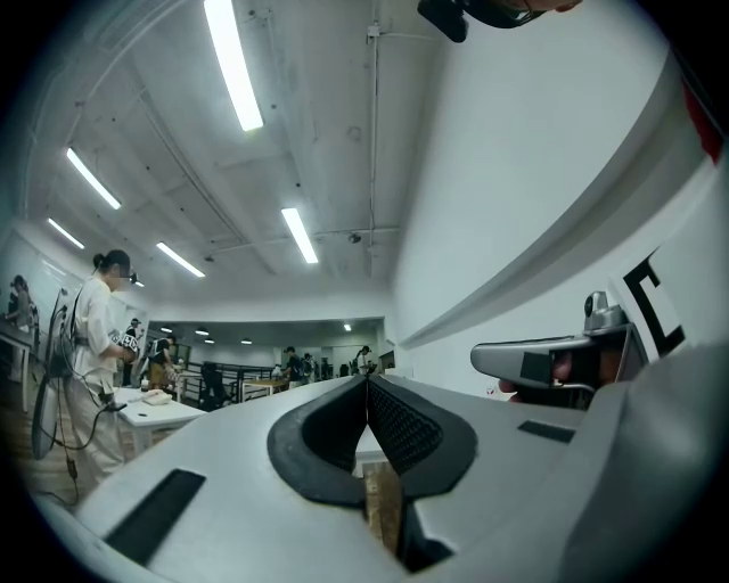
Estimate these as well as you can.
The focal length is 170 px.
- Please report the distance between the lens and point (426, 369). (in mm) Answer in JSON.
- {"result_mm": 2185}
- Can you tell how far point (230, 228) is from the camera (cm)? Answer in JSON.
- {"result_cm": 249.4}
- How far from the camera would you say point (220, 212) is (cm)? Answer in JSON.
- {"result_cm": 216.6}
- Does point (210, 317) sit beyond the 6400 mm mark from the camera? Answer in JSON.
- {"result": false}
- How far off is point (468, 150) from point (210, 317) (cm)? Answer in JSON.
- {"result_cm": 569.3}
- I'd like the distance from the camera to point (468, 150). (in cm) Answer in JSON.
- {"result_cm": 77.7}
